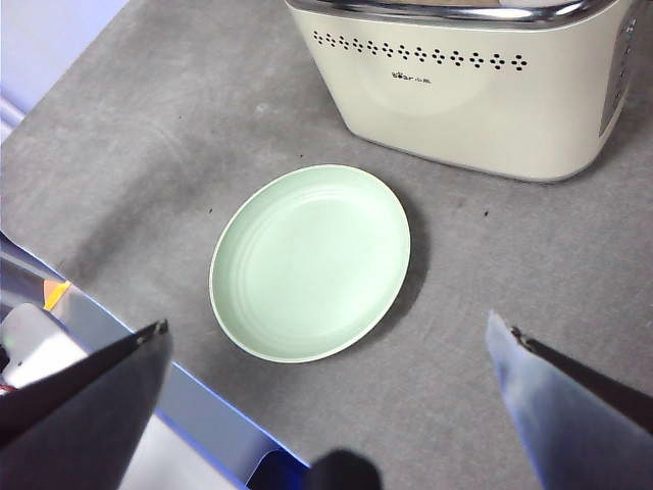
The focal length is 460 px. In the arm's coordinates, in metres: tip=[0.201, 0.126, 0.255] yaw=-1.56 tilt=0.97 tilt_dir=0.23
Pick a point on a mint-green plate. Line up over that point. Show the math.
Mint-green plate: at (309, 264)
Where the gripper would land: (436, 455)
Offset right in the picture: about -0.099 m
Offset up in the picture: about 0.168 m
Picture right, in the arm's axes = (cos(yaw), sin(yaw)) = (cos(-1.56), sin(-1.56)) = (0.011, -1.000)
Picture up, in the arm's axes = (-sin(yaw), cos(yaw)) = (1.000, 0.011)
Move = offset right * picture right + offset up * picture up = -0.099 * (0.011, -1.000) + 0.168 * (1.000, 0.011) = (0.167, 0.101) m
Goal = tip + move = (0.201, 0.126) + (0.167, 0.101) = (0.368, 0.227) m
Length of the move = sqrt(0.167^2 + 0.101^2) = 0.195 m
Already lined up (within 0.02 m)? 0.195 >= 0.02, so no
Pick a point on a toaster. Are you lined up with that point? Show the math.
Toaster: at (511, 87)
Where the gripper would land: (436, 455)
Offset right in the picture: about 0.088 m
Offset up in the picture: about 0.203 m
Picture right, in the arm's axes = (cos(yaw), sin(yaw)) = (cos(-1.56), sin(-1.56)) = (0.011, -1.000)
Picture up, in the arm's axes = (-sin(yaw), cos(yaw)) = (1.000, 0.011)
Move = offset right * picture right + offset up * picture up = 0.088 * (0.011, -1.000) + 0.203 * (1.000, 0.011) = (0.204, -0.086) m
Goal = tip + move = (0.201, 0.126) + (0.204, -0.086) = (0.405, 0.040) m
Length of the move = sqrt(0.204^2 + (-0.086)^2) = 0.221 m
Lined up (within 0.02 m)? 0.221 >= 0.02, so no
